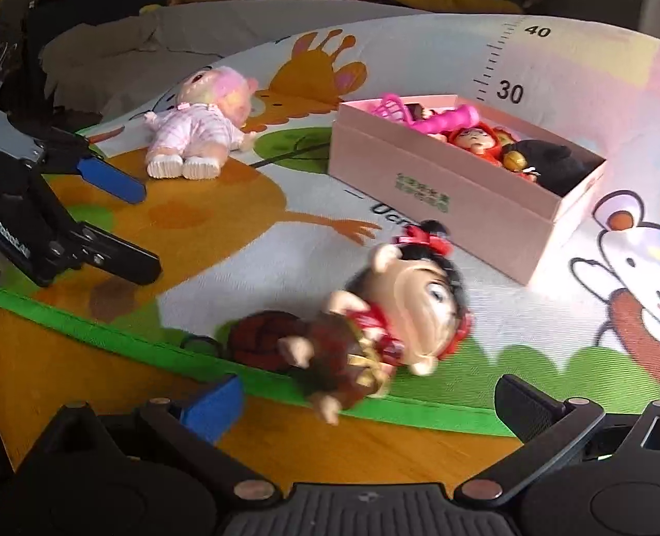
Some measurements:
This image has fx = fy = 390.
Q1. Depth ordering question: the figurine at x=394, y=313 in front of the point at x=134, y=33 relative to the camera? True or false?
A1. true

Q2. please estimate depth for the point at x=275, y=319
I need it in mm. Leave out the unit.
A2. 200

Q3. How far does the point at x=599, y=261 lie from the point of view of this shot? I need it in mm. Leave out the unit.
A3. 278

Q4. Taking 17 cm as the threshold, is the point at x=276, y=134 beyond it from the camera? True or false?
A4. true

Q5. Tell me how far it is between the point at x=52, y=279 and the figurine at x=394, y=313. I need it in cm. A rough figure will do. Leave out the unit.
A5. 15

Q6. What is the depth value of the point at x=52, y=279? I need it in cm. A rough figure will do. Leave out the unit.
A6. 14

